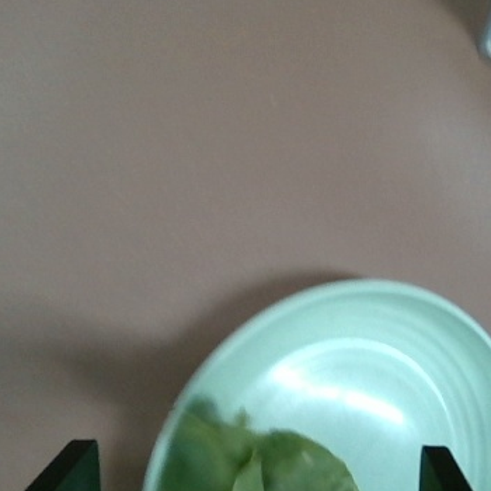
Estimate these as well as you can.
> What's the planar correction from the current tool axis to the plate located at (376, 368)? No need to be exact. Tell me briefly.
Roughly 0.05 metres to the right and 0.00 metres up.
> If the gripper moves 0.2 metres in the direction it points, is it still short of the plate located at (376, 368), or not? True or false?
false
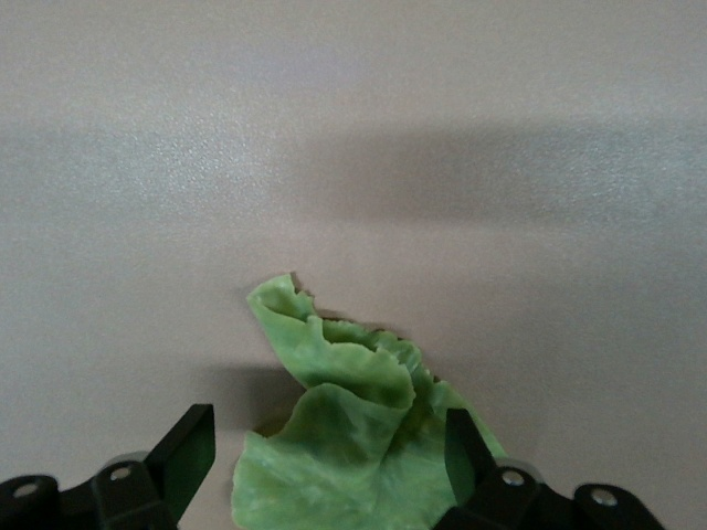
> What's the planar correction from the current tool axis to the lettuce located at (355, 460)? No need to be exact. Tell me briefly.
Roughly 0.01 metres to the right and 0.01 metres down.
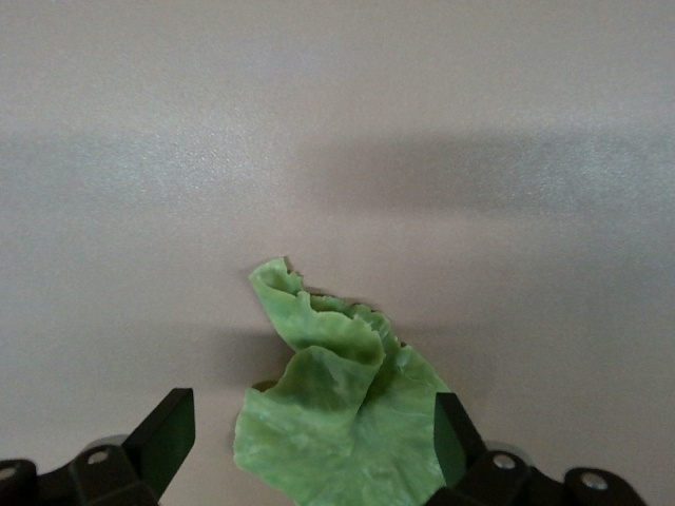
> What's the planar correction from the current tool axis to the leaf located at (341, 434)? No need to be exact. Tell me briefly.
Roughly 0.01 metres to the right and 0.02 metres down.
